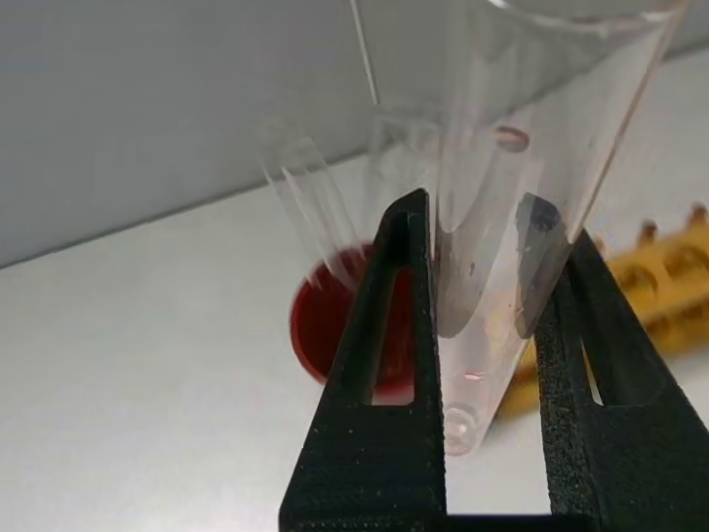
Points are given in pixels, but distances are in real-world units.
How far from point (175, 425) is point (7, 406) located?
119mm

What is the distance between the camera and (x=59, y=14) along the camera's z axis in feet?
1.115

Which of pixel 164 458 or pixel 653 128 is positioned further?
pixel 653 128

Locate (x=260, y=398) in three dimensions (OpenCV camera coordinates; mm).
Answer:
(-56, 81, 400)

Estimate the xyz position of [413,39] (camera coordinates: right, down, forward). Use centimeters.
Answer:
(3.9, -14.7, 39.9)

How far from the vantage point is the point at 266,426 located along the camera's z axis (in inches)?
15.35

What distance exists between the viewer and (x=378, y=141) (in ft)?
1.539

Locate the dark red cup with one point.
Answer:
[336, 329]

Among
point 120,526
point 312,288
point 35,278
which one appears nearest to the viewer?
point 312,288

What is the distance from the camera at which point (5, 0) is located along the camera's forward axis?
32.9 cm

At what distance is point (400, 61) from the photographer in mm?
413

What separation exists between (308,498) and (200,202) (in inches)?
17.09

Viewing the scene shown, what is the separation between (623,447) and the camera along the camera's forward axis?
7.3 centimetres

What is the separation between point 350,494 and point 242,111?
1.238 ft

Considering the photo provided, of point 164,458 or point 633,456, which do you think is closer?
point 633,456

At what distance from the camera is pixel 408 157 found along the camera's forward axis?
18.34 inches

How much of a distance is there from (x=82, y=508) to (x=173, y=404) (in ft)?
0.240

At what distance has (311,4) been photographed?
364mm
